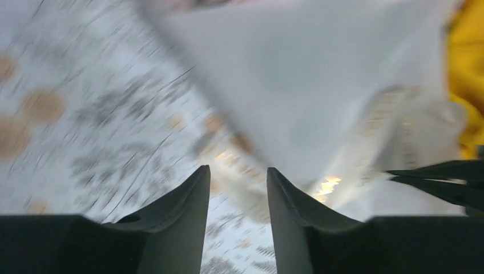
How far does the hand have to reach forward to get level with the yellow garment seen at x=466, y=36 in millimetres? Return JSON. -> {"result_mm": 227}
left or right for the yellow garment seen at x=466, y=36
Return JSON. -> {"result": "right"}
